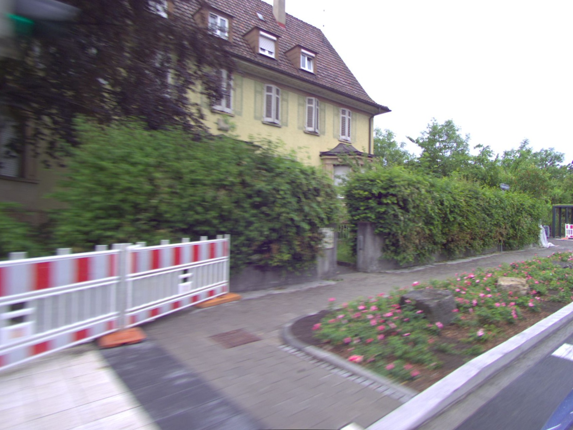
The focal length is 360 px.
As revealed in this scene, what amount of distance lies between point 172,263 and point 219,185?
158 cm

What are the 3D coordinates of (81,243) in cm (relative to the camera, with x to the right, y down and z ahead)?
(-267, 36, 474)

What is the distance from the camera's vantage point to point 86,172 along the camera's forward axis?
4.68 m

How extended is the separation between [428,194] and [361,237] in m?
2.39

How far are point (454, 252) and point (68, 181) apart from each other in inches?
435

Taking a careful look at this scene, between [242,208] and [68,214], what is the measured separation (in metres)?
2.56

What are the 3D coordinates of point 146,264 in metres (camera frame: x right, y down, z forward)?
(-1.73, 0.59, 4.49)

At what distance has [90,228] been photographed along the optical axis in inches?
189

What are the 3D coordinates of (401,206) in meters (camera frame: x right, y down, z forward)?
(3.40, -0.26, 10.41)

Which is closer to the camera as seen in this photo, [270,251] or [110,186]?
[110,186]

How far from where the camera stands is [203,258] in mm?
5524

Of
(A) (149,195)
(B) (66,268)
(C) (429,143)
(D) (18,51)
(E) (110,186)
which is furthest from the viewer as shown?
(C) (429,143)

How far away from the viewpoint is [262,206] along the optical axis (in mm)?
6515

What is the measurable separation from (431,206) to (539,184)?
10723 millimetres

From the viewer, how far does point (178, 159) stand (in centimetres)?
581

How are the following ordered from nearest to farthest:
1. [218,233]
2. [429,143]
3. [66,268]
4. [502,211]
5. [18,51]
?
[18,51]
[66,268]
[218,233]
[502,211]
[429,143]

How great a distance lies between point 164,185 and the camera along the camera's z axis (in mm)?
5360

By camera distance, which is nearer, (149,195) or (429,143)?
(149,195)

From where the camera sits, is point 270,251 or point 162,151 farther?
point 270,251

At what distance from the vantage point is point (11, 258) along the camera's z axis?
13.8ft

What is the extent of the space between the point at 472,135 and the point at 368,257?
15.4m

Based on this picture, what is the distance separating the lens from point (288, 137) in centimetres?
1649

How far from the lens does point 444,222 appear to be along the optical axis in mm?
11029
